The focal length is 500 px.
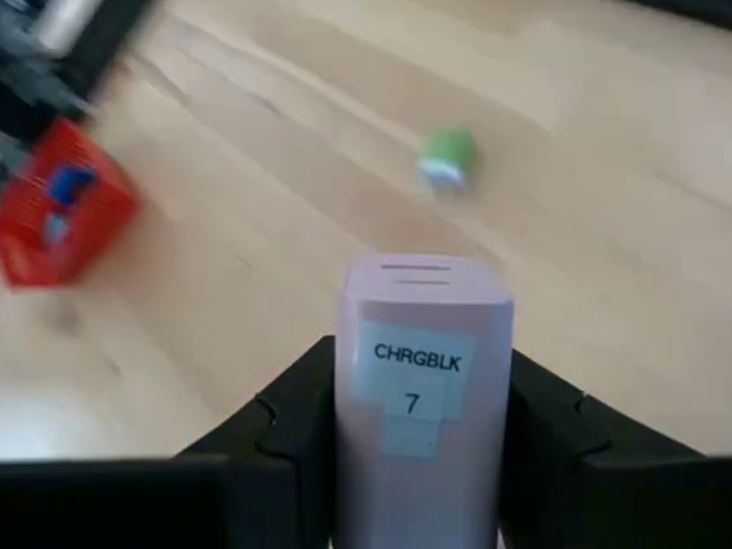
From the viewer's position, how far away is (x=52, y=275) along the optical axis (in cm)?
49.4

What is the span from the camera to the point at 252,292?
1.379ft

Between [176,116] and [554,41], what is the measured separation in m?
0.369

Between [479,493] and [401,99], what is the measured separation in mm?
368

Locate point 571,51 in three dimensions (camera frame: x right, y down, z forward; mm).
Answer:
(145, -158, 348)

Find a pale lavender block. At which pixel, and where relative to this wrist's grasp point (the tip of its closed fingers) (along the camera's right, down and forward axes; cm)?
[421, 366], offset (-0.2, -0.5, -3.8)

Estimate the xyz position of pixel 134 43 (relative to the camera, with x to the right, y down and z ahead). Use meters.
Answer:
(-0.271, -0.271, 0.574)

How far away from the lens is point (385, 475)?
7.4cm

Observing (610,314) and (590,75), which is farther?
(590,75)

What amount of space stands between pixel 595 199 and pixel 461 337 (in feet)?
0.947

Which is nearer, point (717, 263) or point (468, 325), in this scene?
point (468, 325)

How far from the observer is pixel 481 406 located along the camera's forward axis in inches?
2.85

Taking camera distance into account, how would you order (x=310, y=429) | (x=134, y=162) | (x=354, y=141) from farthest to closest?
1. (x=134, y=162)
2. (x=354, y=141)
3. (x=310, y=429)

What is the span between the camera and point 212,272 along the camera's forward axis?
44.3 centimetres

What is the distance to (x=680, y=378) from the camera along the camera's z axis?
279mm

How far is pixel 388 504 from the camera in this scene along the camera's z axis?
0.075 metres

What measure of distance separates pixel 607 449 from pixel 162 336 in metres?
0.449

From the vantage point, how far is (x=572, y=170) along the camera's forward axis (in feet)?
1.083
